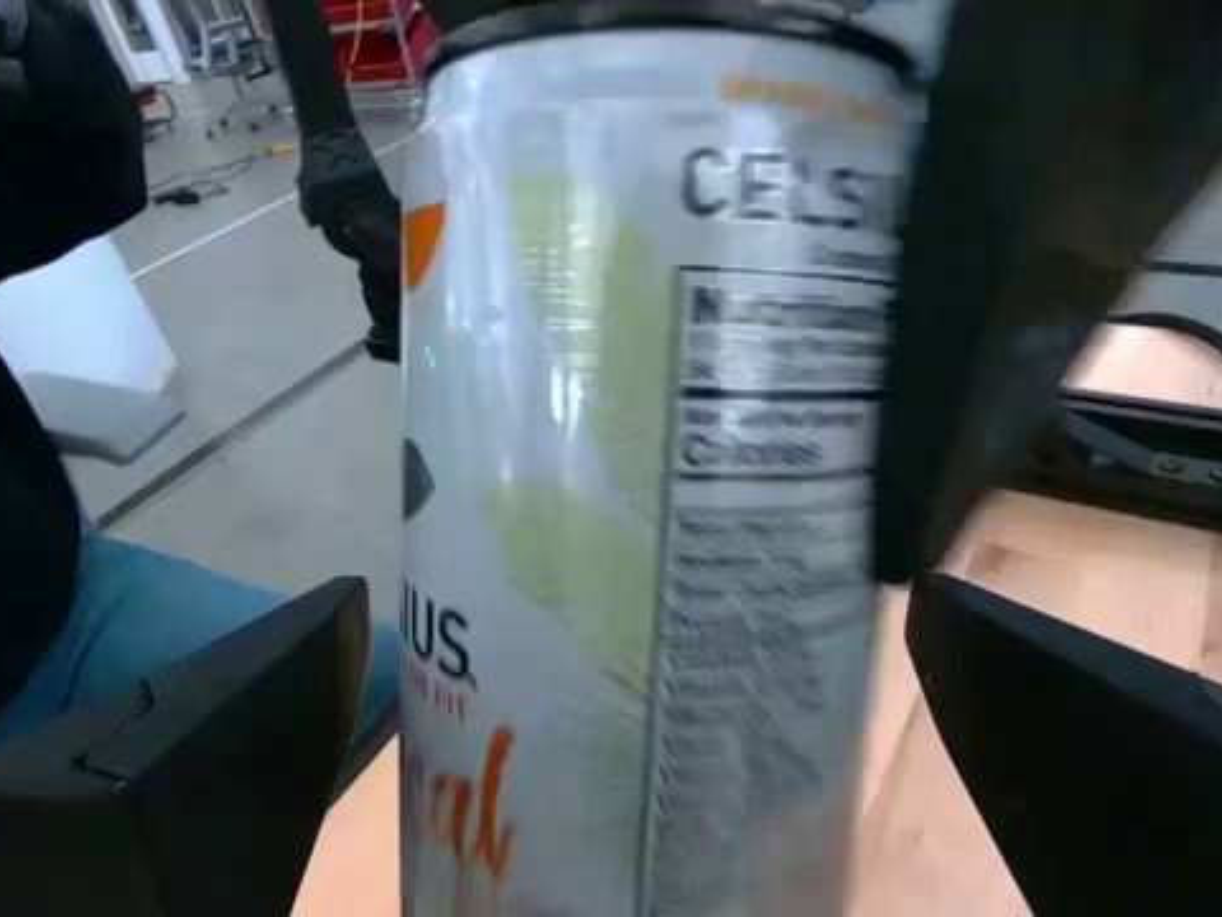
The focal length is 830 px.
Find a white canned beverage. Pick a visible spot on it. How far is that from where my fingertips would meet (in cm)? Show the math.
Where the fingertips would meet: pixel (649, 602), depth ≈ 10.9 cm
White canned beverage: pixel (655, 194), depth ≈ 7.0 cm
Forward = object depth - fingertip depth = 7.0 - 10.9 = -3.9 cm
Right of the fingertips ≈ -0.3 cm
Down from the fingertips ≈ -4.1 cm
Total distance = √(forward² + right² + down²) = √((-3.9)² + (-0.3)² + (-4.1)²) = 5.7 cm
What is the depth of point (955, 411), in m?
0.076
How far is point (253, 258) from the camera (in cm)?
334.4
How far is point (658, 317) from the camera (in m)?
0.072
